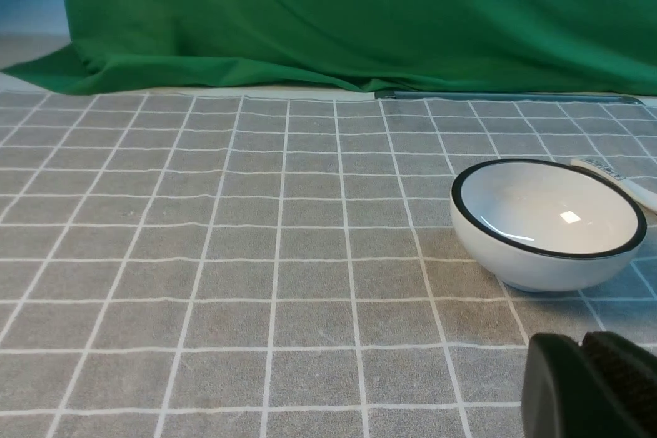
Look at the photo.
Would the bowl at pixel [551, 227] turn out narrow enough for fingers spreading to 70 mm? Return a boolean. False
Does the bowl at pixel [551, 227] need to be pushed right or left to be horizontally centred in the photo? Left
